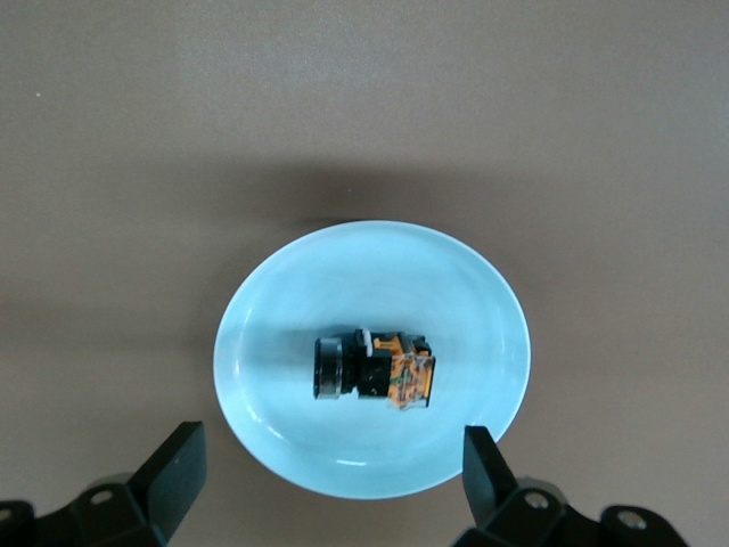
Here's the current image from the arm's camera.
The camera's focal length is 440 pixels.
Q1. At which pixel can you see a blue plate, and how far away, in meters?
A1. (285,307), 0.256 m

